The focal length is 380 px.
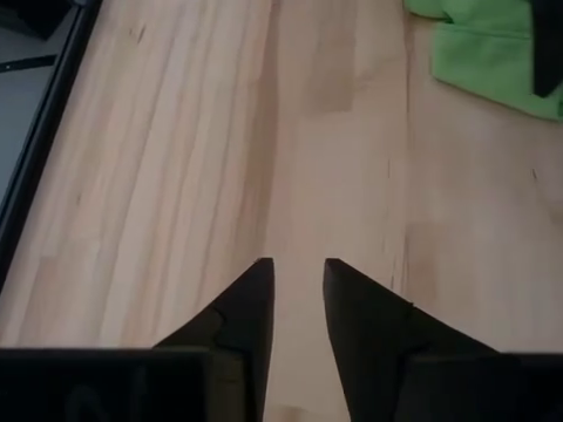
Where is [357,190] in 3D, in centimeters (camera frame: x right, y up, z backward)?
(6.1, 1.6, -30.9)

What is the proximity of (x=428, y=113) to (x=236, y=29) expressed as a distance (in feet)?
0.747

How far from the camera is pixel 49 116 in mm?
427

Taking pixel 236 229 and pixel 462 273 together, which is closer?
pixel 462 273

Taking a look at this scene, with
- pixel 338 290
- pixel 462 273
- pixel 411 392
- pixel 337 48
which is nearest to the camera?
pixel 411 392

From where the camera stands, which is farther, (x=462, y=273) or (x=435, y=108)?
(x=435, y=108)

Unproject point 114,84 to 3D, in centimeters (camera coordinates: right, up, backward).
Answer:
(-19.3, 14.6, -43.3)

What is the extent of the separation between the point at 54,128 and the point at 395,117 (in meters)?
0.374

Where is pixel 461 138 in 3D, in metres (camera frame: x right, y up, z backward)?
(0.142, 0.057, -0.302)

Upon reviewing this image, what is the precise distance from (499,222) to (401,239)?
68mm

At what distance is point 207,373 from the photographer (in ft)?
0.110

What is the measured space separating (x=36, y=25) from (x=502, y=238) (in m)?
2.352

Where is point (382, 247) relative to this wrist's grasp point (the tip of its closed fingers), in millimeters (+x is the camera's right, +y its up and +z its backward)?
(69, -8, -177)

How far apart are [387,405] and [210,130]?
0.336m

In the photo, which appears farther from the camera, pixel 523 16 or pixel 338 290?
pixel 523 16

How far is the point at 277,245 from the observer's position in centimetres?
30.9

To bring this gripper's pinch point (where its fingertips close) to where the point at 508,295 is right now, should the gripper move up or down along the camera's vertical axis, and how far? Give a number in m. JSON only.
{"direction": "down", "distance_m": 0.036}

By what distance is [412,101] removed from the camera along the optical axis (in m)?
0.325

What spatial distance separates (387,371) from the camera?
66 millimetres

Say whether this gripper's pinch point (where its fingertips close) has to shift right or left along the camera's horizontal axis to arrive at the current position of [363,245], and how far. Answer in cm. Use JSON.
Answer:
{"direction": "right", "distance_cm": 5.5}

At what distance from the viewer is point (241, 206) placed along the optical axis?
33.1 centimetres

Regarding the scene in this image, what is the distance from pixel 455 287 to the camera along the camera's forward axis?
0.865 ft

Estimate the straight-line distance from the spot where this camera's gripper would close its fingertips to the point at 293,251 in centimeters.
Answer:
19.4

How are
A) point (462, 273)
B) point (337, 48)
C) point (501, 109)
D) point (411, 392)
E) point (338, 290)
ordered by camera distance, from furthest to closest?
1. point (337, 48)
2. point (501, 109)
3. point (462, 273)
4. point (338, 290)
5. point (411, 392)

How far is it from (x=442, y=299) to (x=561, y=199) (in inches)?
4.27

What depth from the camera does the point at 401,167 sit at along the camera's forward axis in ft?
1.005

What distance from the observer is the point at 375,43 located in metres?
0.357
